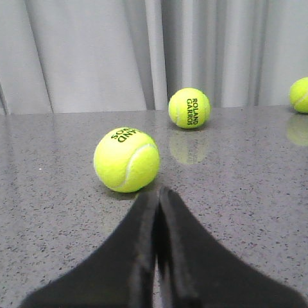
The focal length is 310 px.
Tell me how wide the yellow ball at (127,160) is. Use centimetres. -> 6.8 centimetres
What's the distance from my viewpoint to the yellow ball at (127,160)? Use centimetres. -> 30.2 centimetres
